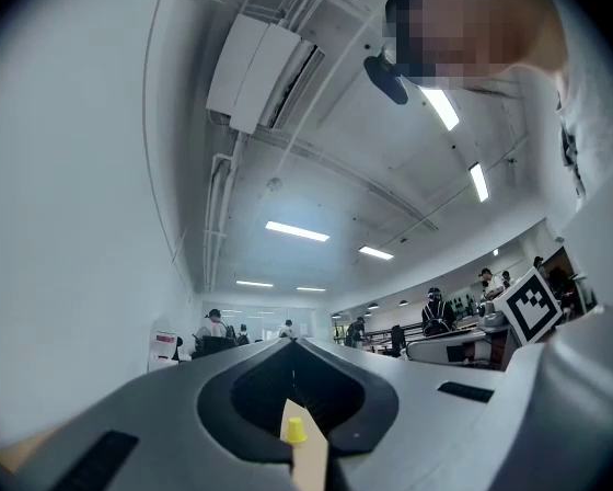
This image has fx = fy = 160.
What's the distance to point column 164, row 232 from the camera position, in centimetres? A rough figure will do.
~143 centimetres
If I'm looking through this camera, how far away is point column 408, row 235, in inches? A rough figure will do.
~175 inches
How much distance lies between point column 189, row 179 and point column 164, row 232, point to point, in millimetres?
~1031 millimetres
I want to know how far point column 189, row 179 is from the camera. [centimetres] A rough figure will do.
~201 centimetres
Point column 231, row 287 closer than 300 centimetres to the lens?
no
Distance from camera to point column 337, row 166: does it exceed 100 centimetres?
yes
